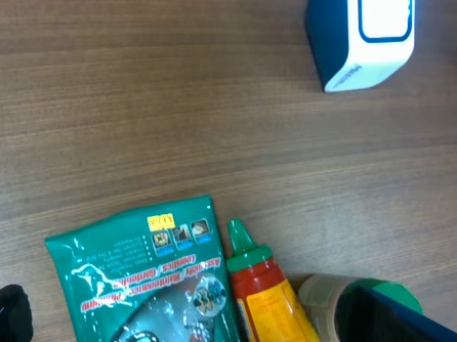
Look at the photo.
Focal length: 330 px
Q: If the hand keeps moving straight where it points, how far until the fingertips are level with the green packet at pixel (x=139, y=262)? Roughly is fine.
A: 14 cm.
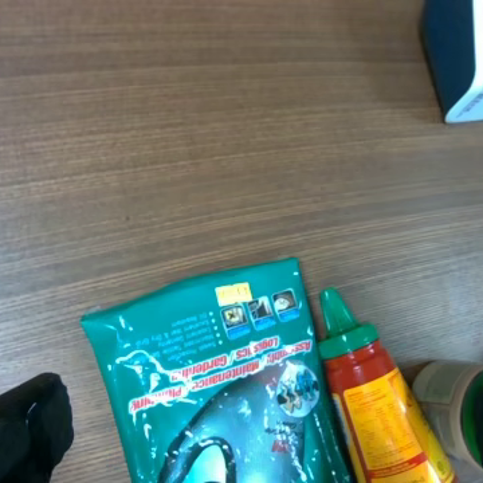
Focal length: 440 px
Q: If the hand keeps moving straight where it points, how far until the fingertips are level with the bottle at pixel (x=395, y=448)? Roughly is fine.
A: 11 cm.
